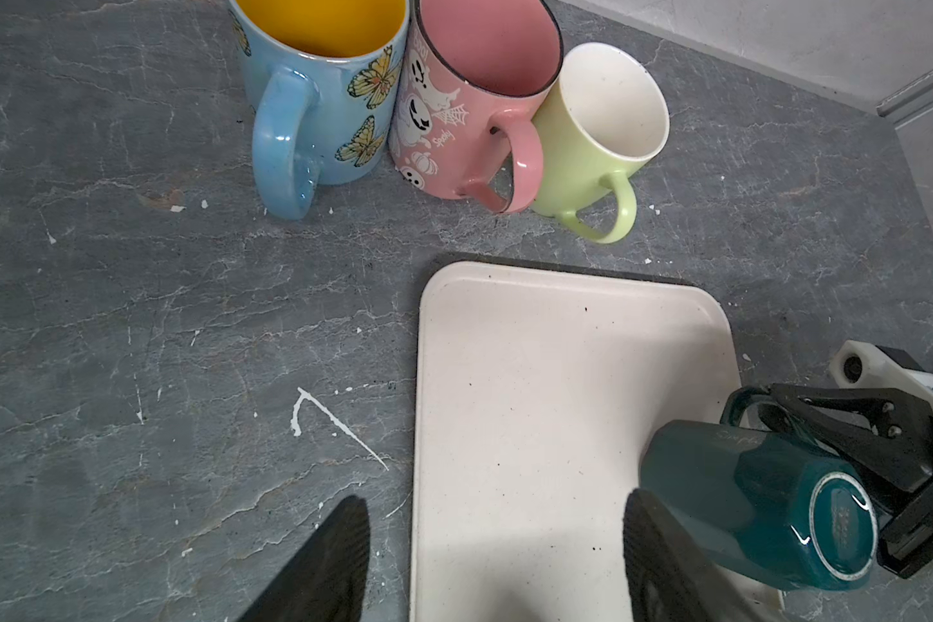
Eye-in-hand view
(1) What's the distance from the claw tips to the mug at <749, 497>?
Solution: 21.1 centimeters
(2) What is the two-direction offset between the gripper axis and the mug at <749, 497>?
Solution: right 14.0 centimeters, down 12.2 centimeters
